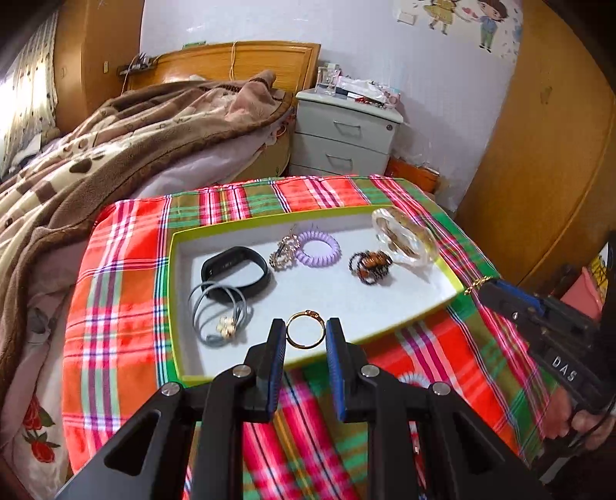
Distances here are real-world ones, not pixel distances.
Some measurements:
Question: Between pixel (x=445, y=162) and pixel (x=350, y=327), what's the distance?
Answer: Around 1351 mm, point to point.

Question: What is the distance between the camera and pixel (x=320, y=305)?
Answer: 215 mm, roughly.

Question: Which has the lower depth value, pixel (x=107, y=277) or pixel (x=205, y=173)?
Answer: It looks like pixel (x=107, y=277) is nearer.

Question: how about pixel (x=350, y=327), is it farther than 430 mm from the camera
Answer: no

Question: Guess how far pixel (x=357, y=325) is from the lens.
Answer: The depth is 207 mm.

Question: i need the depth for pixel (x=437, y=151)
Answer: It's 1077 mm away.

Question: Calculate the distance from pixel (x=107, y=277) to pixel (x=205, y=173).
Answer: 361 mm or so.

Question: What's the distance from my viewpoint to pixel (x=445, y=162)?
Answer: Maybe 1103 mm.

